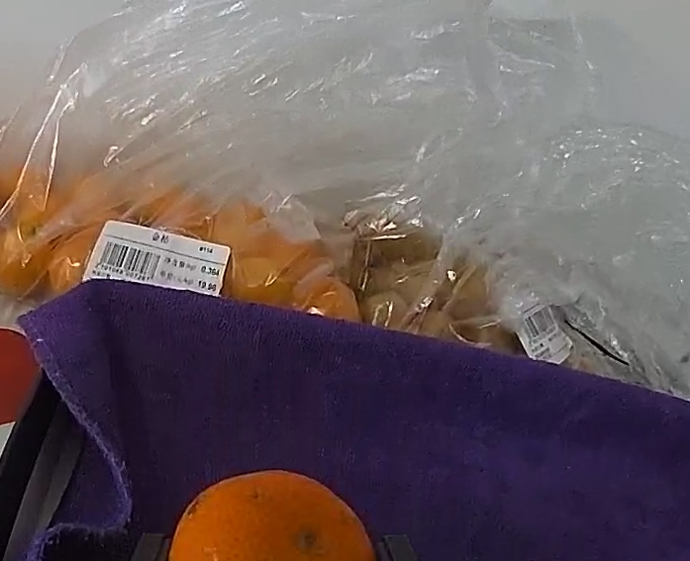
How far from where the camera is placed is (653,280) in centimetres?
34.5

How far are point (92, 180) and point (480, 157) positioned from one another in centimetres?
19.1

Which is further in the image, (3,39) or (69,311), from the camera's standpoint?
(3,39)

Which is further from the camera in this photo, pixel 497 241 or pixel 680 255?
pixel 680 255

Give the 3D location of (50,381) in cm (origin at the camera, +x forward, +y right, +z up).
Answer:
(15.9, -8.4, -2.7)

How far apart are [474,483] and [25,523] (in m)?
0.16

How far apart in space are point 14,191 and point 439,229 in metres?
0.20

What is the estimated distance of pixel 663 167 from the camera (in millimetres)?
301

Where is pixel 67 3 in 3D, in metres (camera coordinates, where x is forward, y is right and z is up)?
(0.269, -0.135, 0.150)

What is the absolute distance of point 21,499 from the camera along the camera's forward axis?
0.13 metres

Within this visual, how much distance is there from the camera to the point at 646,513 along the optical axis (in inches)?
9.15

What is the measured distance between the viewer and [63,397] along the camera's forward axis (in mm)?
154

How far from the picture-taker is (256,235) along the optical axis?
25.6 centimetres

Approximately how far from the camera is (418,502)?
0.20 m

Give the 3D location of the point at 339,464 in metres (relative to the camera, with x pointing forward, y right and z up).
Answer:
(0.205, -0.002, -0.064)

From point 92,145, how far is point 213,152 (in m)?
0.05

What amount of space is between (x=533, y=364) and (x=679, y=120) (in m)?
0.26

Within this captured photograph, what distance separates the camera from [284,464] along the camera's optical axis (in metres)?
0.20

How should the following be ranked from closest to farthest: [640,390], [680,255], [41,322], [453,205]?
[41,322], [640,390], [453,205], [680,255]

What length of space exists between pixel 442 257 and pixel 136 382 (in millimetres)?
149

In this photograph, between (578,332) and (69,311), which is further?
(578,332)

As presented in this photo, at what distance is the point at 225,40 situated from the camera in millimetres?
257

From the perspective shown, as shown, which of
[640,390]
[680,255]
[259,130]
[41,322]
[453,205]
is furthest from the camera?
[680,255]
